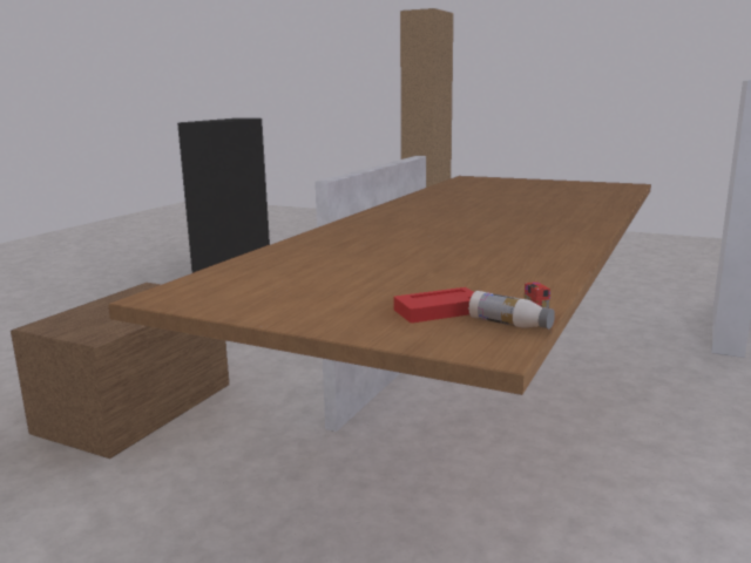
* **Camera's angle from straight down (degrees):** 74
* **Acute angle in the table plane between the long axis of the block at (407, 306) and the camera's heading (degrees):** 70
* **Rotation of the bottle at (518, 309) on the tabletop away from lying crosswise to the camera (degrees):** 37
